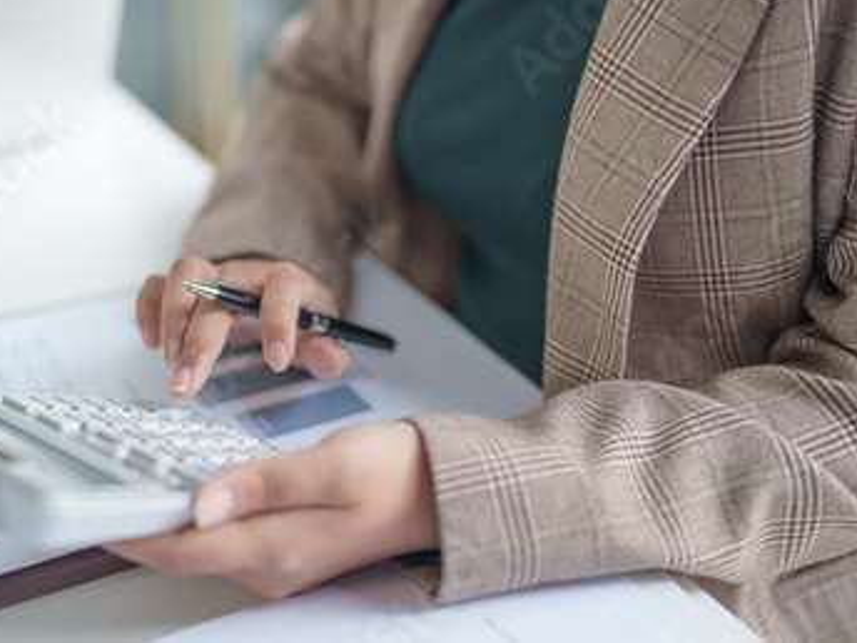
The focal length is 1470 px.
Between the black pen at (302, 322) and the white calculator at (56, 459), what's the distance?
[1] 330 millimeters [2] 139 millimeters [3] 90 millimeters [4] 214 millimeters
4
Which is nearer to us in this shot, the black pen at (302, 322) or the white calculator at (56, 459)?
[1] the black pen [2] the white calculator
2
